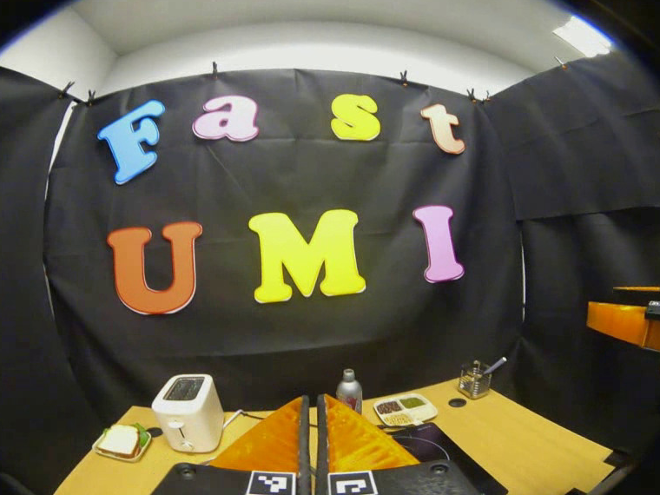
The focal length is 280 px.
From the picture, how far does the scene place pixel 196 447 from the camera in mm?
406

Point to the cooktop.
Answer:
(456, 459)

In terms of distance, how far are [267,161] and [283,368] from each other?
0.672 metres

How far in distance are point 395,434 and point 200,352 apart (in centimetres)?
56.1

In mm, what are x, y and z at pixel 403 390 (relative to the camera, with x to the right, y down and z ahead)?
(254, 536, 795)

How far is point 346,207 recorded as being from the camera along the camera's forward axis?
794 mm

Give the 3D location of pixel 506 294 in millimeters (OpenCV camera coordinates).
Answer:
(646, 176, 852)

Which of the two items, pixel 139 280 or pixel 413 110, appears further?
pixel 413 110

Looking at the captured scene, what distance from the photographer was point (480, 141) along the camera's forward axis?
2.923 feet

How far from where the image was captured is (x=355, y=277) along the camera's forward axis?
0.782m

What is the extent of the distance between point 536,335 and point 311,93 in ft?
3.991

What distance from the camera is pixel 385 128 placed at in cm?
83.8

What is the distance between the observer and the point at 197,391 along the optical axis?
0.506 metres

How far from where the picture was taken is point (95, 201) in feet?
2.003

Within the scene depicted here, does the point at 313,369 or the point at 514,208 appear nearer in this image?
the point at 313,369

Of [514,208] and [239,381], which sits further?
[514,208]

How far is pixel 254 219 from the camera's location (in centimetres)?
72.5

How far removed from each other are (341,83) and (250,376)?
3.608 feet
